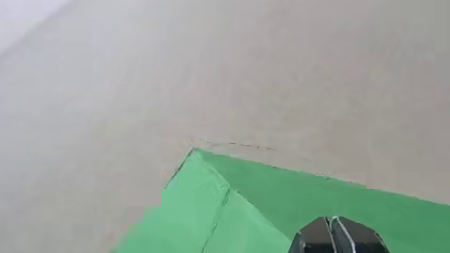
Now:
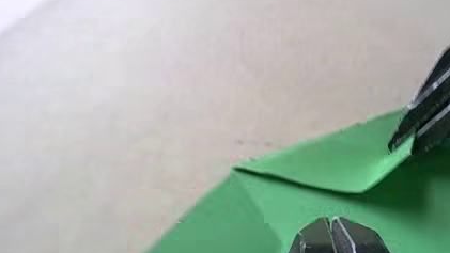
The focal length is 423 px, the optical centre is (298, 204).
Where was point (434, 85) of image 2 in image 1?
moved
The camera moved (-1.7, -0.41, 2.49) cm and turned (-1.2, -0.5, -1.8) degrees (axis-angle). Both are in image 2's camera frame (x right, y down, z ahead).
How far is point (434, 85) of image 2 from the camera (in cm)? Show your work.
Match in image 1: it moved, so can't triangulate
Depth: about 15.4 cm
